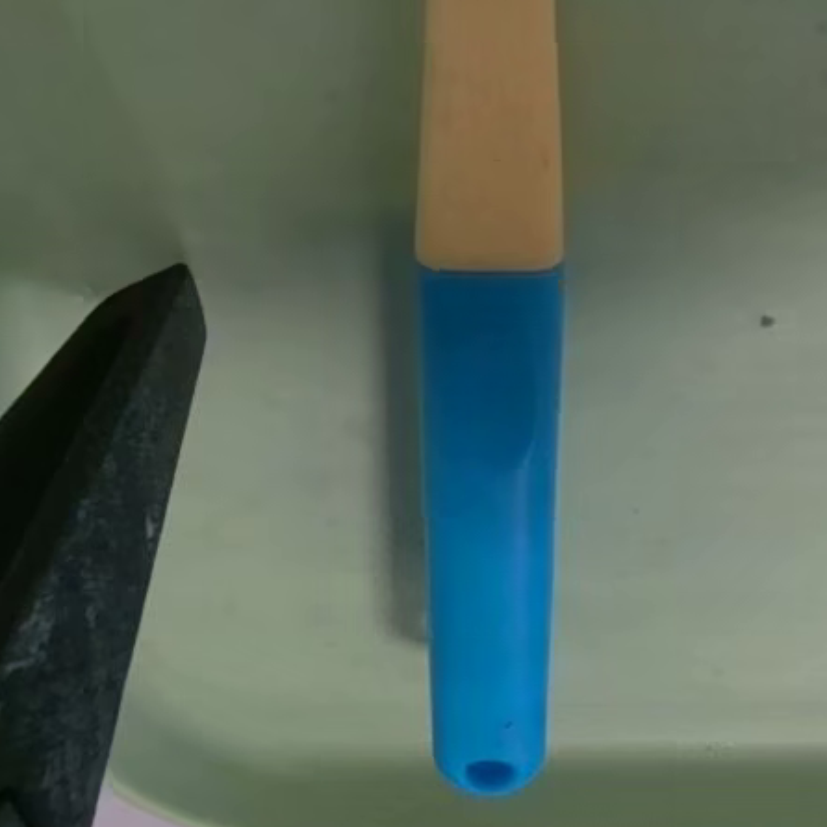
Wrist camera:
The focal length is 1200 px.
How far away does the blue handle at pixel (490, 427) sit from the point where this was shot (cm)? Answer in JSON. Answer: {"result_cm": 12.1}
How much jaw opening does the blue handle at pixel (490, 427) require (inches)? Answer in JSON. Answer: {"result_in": 0.6}
